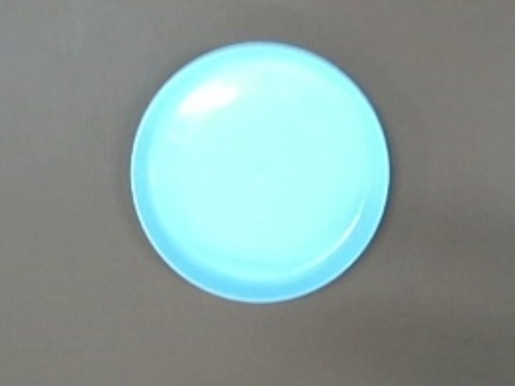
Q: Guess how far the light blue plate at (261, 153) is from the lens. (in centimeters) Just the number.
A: 56.0
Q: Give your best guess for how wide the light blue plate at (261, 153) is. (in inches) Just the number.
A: 7.3
